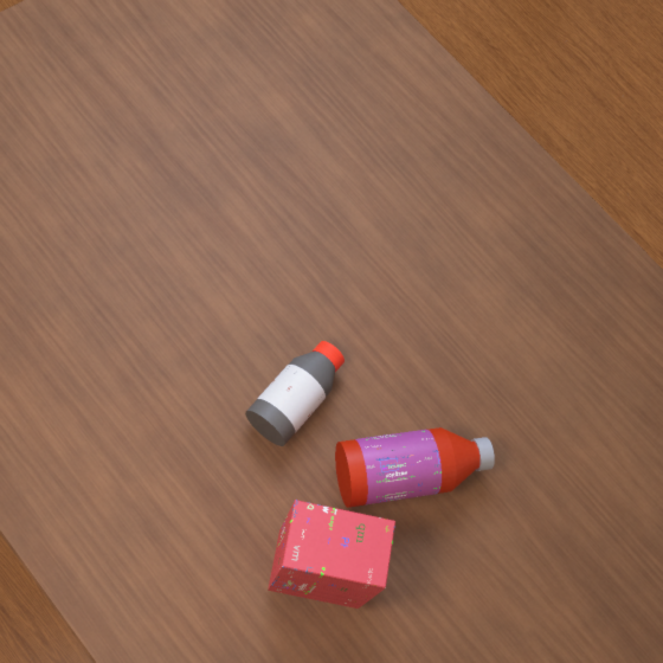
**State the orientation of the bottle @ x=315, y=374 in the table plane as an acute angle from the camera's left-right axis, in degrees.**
~52 deg

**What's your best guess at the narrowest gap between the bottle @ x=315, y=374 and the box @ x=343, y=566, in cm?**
~7.4 centimeters

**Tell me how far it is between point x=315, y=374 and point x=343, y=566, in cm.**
~20.1 centimeters

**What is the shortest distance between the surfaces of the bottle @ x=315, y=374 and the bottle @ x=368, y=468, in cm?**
~3.6 centimeters

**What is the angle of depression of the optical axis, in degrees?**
~65 deg

